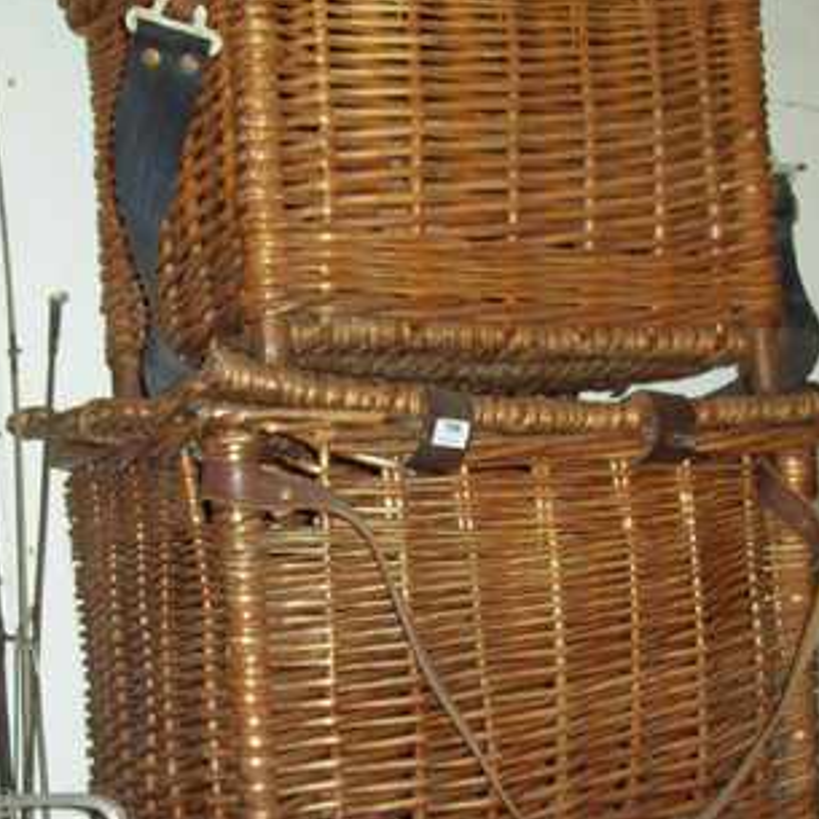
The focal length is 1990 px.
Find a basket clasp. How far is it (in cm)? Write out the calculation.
Location: (175, 22)
Endpoints: (130, 6), (221, 36)
Size in pixels = sqrt((221 - 130)^2 + (36 - 6)^2) = 96 px
Actual size ≈ 6.0 cm
Distance from the camera = focal length * actual size / size in pixels = 1990 * 6.0 / 96 = 124.4 cm
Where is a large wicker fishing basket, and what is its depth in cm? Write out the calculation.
Location: (447, 656)
Endpoints: (87, 656), (806, 651)
Size in pixels = sqrt((806 - 87)^2 + (656 - 651)^2) = 719 px
Actual size ≈ 46.4 cm
Distance from the camera = focal length * actual size / size in pixels = 1990 * 46.4 / 719 = 128.4 cm
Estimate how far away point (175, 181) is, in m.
1.296
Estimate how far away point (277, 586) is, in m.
1.230
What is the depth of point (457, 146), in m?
1.270
